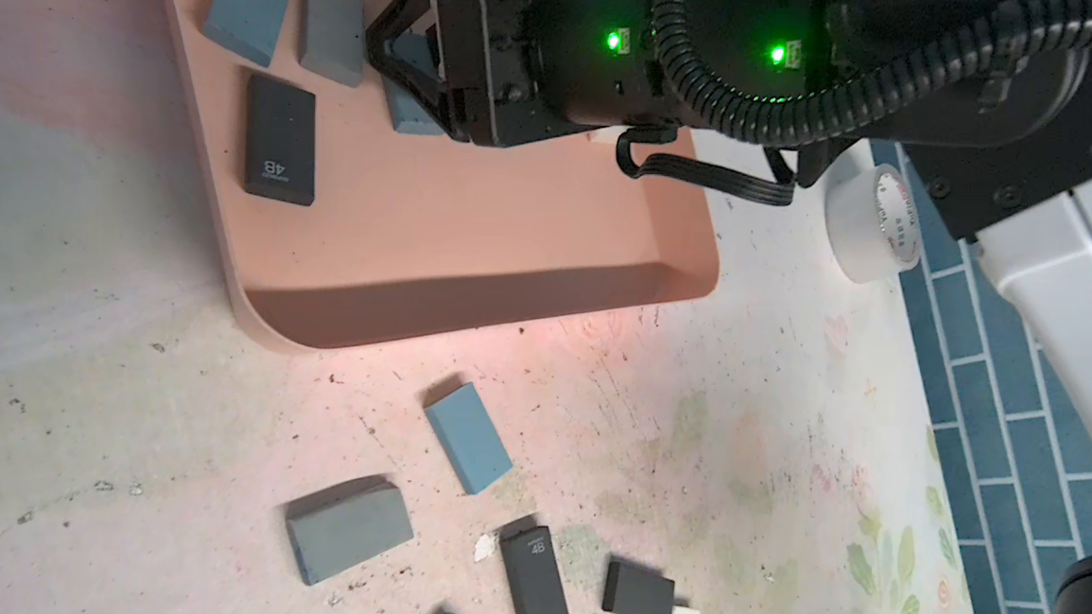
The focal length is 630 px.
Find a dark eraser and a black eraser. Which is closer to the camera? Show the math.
Dark eraser: pixel (640, 595), depth ≈ 35.4 cm
Black eraser: pixel (281, 106), depth ≈ 26.4 cm
Compare the depths: 26.4 < 35.4
Closer: black eraser
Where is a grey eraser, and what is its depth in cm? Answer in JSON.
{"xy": [344, 532], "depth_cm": 25.4}
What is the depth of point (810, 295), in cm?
54.4
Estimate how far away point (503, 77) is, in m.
0.222
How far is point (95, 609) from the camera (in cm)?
20.7
